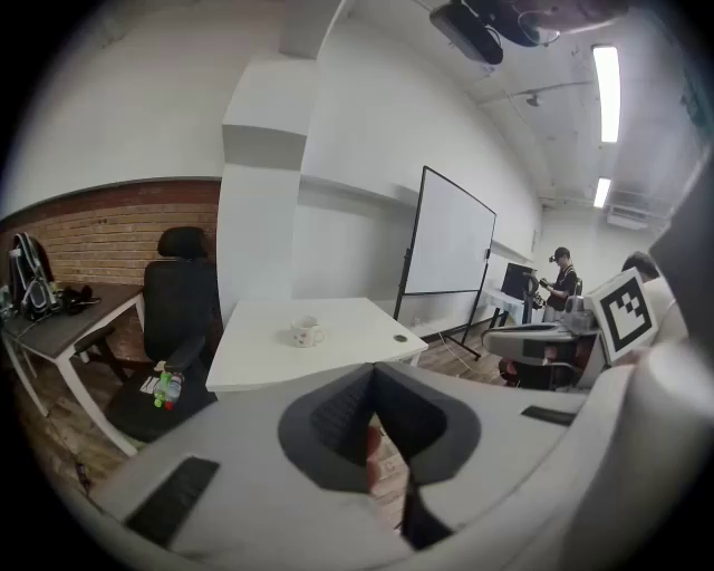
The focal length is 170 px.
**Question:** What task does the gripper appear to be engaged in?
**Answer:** Possibly approaching a mug on a table

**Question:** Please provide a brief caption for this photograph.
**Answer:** Gripper's view of an office workspace

**Question:** Please report how much more distance separates the camera from the spot at pixel (318, 239) than from the spot at pixel (347, 331). (Unit: mm) Just the number.
**Answer:** 387

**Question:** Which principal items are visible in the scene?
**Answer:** Mug, tables, office chair, whiteboard, people, ceiling lights, gripper

**Question:** Check whether the distance from the camera to the small white cup at (304, 331) exceeds 300 millimeters.
**Answer:** Yes

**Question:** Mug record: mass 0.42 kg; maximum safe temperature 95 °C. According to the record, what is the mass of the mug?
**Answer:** 0.42 kg

**Question:** Find the distance between the white table at (336, 351) and the camera. (Unit: mm) Just the number.
**Answer:** 588

**Question:** Distance of the whiteboard at (452, 240) from the lens (mm)? Just the number.
**Answer:** 1254

